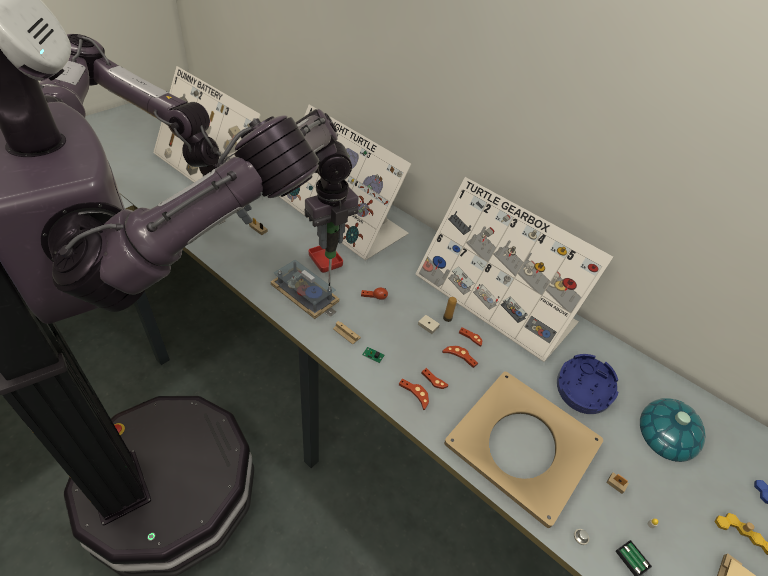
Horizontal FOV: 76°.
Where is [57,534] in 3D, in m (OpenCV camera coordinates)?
(-1.043, 0.787, 1.578)

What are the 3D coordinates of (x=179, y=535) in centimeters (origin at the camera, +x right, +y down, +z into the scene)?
(-56.8, 68.7, 137.1)

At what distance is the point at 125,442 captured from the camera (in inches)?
60.69

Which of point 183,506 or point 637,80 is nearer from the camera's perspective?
point 637,80

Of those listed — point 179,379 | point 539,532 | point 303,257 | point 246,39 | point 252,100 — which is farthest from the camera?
point 179,379

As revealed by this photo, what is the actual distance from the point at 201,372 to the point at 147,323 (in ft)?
1.024

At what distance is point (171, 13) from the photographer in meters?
1.898

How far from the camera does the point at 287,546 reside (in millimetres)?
1616

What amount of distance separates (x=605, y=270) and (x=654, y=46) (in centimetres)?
51.9

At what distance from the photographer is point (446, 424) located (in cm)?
108.5

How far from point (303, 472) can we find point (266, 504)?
163 millimetres

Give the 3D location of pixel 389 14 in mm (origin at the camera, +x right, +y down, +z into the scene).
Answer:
(14, -714, 1291)

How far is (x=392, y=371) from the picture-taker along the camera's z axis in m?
1.169

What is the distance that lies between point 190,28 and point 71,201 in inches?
60.15

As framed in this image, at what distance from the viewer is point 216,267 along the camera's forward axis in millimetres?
1356

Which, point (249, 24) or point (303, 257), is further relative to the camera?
point (249, 24)

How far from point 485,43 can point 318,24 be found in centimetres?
57.4

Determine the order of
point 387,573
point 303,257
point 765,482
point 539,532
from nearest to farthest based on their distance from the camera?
1. point 539,532
2. point 765,482
3. point 303,257
4. point 387,573

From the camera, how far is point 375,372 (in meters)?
1.163

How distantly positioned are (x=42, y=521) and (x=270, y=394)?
82.7cm

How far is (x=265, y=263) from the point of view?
1.385m

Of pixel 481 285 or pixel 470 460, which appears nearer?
pixel 470 460

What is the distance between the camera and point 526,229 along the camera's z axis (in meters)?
1.226
